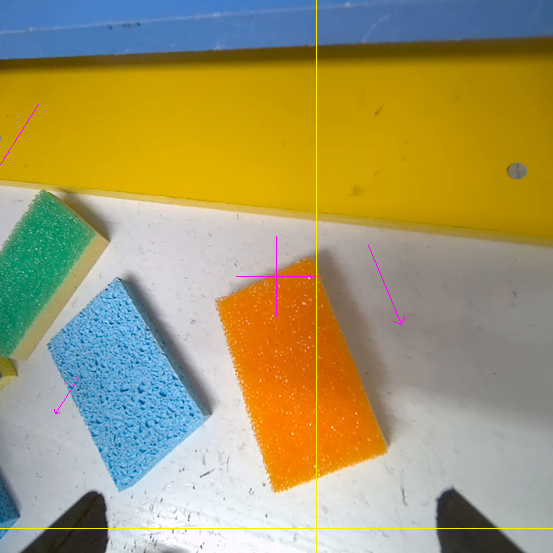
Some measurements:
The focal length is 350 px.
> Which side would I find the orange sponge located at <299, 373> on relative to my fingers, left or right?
Right
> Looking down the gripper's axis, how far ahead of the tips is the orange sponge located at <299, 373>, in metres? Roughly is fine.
0.11 m
